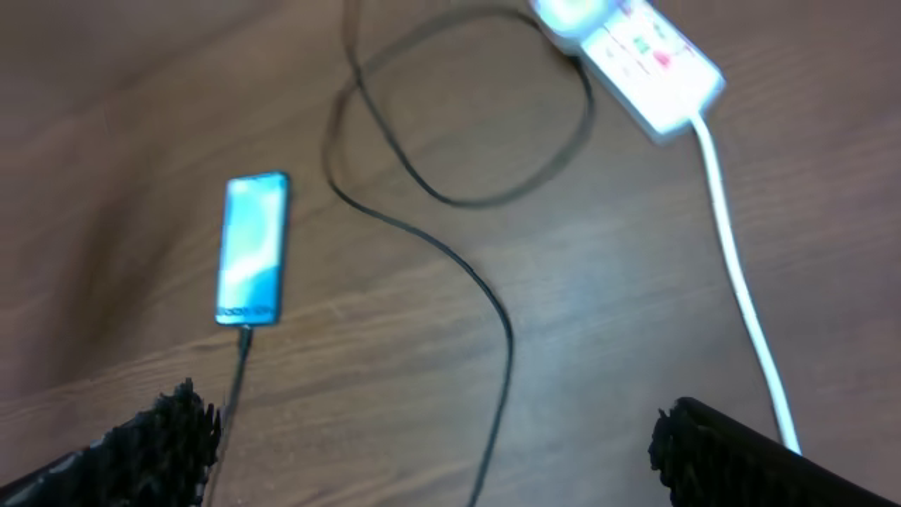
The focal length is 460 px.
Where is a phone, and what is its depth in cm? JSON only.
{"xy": [248, 293], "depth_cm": 46.0}
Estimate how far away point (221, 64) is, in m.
0.559
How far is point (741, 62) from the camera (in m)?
0.361
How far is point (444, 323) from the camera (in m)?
0.397
